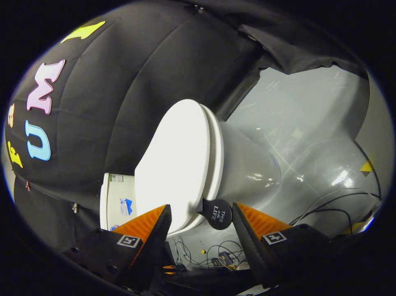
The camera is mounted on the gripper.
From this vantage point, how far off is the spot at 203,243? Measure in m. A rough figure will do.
0.54m.
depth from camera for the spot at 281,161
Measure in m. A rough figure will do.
0.42m.
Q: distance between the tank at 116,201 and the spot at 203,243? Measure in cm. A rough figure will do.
50cm.
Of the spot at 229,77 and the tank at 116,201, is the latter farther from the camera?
Nope.
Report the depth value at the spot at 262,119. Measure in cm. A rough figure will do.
53cm.
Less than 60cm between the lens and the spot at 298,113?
Yep.
